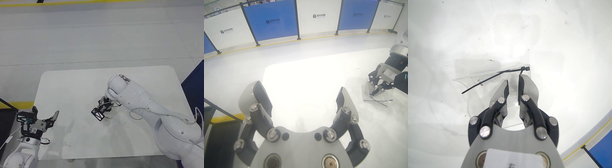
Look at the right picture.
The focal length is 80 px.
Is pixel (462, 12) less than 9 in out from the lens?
yes
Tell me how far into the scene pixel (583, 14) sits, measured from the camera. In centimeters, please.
12.2 cm
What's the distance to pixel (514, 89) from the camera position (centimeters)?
14.8 cm
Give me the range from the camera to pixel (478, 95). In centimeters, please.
14.1 cm
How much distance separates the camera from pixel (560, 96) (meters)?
0.171 m
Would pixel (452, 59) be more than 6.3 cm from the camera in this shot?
yes
